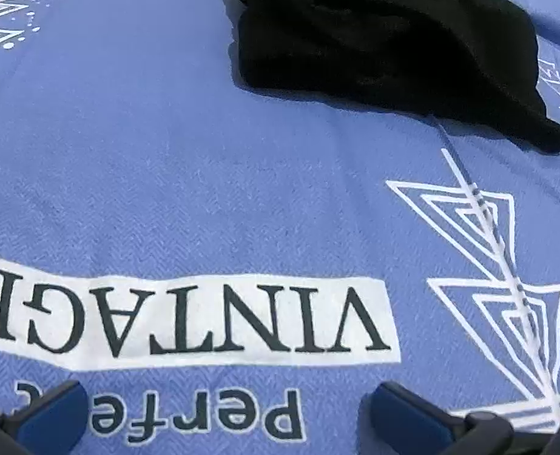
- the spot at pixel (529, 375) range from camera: 16cm
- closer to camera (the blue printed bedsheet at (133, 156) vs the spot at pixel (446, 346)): the spot at pixel (446, 346)
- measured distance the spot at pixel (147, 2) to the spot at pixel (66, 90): 13cm
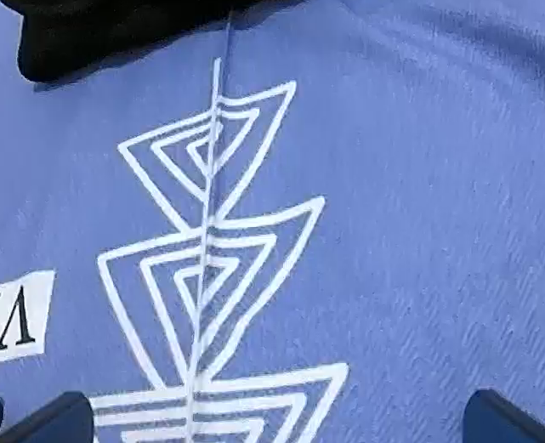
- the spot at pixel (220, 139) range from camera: 23cm
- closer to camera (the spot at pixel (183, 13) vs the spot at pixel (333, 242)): the spot at pixel (333, 242)
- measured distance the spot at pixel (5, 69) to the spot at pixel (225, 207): 21cm
